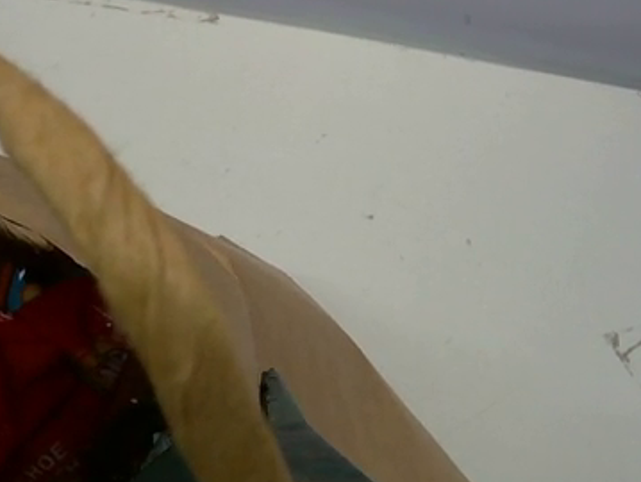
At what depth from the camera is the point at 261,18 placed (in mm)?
636

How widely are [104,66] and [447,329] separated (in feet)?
1.146

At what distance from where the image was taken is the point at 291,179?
0.546 meters

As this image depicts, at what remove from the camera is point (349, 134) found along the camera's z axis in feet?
1.892

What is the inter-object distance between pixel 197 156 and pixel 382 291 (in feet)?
0.584

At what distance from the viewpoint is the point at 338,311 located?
49.0cm

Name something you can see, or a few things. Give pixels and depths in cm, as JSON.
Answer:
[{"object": "red packet", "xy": [16, 393], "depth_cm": 26.4}]

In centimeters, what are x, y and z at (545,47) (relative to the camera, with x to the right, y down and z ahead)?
(20.2, -17.4, 66.2)

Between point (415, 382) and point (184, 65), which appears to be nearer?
point (415, 382)

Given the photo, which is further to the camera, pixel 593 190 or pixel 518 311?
pixel 593 190

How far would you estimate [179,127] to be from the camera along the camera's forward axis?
0.558m

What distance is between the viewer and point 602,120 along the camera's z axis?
621 millimetres

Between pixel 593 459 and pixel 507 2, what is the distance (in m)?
0.390

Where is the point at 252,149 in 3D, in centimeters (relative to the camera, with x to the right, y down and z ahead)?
(-5.4, -7.2, 55.6)

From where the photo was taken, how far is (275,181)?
0.543m

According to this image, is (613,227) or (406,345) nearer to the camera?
(406,345)

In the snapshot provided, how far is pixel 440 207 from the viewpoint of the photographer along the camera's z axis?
0.549 meters

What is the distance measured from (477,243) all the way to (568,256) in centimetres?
7.0
